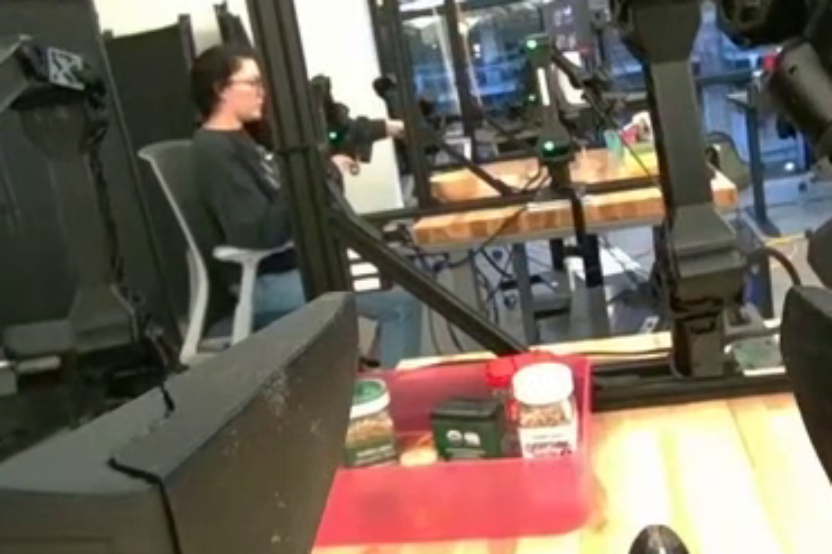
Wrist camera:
Width of the small spice jar at [546, 380] please. Answer in metres. Format: JSON
Answer: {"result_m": 0.042}
The small spice jar at [546, 380] — real length in metres? Format: JSON
Answer: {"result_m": 0.066}
How far is the small spice jar at [546, 380] from me, looking through this camera in metres? Format: JSON
Answer: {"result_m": 0.561}
